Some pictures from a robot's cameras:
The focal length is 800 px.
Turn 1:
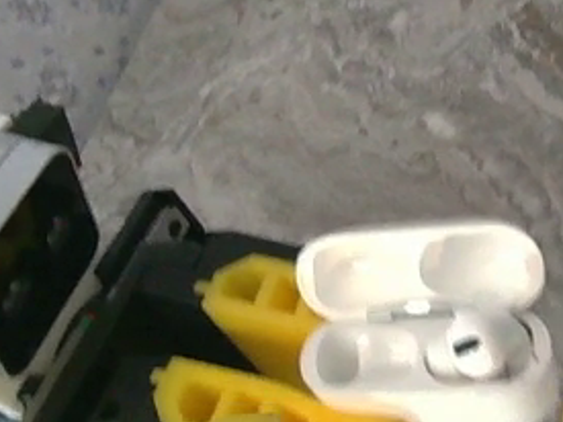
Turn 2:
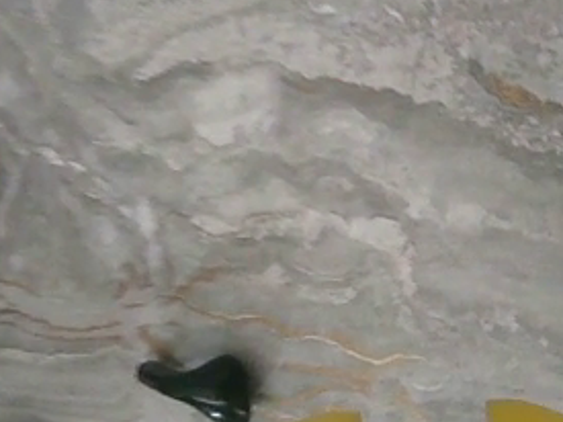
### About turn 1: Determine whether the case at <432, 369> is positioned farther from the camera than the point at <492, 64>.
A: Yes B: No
B

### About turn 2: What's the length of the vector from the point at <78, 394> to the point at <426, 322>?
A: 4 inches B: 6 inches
A

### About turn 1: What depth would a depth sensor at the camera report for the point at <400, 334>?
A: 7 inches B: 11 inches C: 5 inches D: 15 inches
A

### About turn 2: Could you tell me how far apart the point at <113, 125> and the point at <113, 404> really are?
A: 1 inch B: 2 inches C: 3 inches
C

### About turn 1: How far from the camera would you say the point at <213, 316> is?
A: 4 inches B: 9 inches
B

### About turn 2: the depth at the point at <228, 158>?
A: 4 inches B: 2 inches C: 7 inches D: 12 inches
C

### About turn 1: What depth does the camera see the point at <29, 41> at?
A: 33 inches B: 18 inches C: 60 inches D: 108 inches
A

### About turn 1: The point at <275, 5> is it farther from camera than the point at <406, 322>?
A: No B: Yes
B

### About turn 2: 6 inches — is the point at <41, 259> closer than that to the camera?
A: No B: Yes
A

